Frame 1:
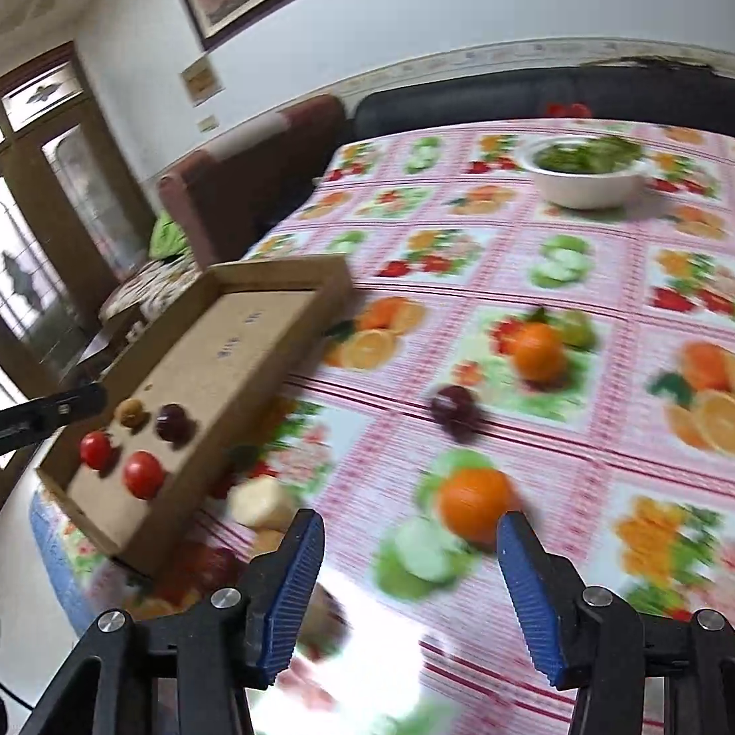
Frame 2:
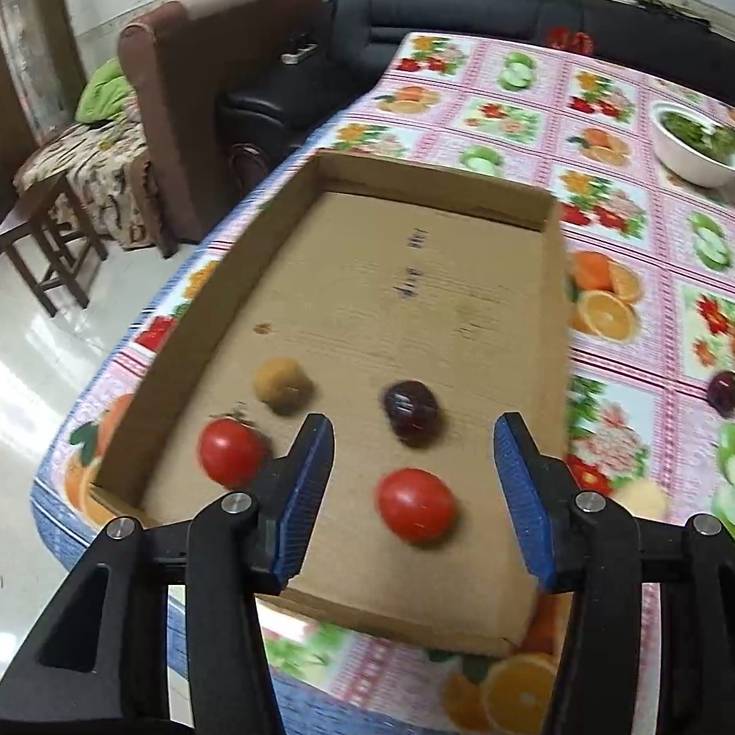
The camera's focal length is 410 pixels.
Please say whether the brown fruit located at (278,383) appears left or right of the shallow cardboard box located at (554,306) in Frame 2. left
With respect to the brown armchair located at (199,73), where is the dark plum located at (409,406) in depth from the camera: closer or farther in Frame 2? closer
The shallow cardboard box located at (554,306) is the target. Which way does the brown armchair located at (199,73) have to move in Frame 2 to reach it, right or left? right
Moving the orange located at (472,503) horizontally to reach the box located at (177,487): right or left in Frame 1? left
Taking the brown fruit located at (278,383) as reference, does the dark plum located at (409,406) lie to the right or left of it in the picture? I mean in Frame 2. right
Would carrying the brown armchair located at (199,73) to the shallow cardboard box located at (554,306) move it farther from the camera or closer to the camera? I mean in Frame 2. closer
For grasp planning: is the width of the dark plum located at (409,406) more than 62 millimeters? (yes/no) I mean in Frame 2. no
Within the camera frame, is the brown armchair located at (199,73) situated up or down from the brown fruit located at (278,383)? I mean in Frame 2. up
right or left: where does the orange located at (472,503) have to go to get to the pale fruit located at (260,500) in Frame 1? left
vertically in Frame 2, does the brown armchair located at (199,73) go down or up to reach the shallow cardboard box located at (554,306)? down
